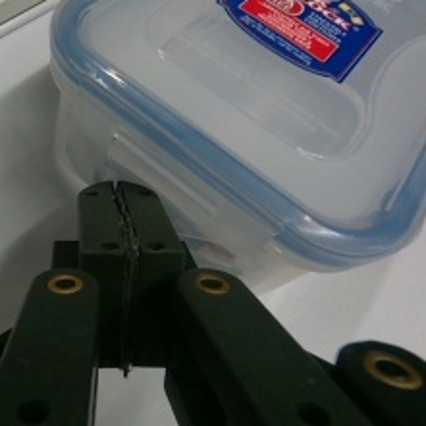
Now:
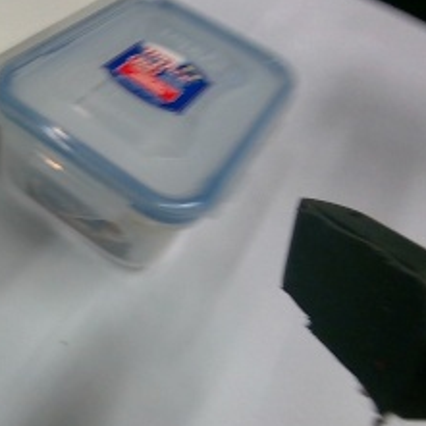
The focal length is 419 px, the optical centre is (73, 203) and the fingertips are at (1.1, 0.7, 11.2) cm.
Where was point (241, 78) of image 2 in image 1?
[421, 23]
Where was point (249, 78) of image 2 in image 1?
out of view
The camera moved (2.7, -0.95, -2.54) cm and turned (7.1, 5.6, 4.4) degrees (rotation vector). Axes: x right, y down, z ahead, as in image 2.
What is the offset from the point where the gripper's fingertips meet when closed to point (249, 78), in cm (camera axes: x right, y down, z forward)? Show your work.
Match in image 1: out of view, so can't triangulate
Depth by eye: about 17.9 cm
Right of the camera = (x - centre x) * depth / focal length = (249 - 73) * 17.9 / 419 = 7.5 cm
Down from the camera = (y - centre y) * depth / focal length = (78 - 203) * 17.9 / 419 = -5.3 cm
From the fingertips = (right, down, depth) - fingertips = (7.5, -5.3, 17.9) - (1.1, 0.7, 11.2) = (6.4, -6.0, 6.7) cm
Is that point where the fingertips would close? no
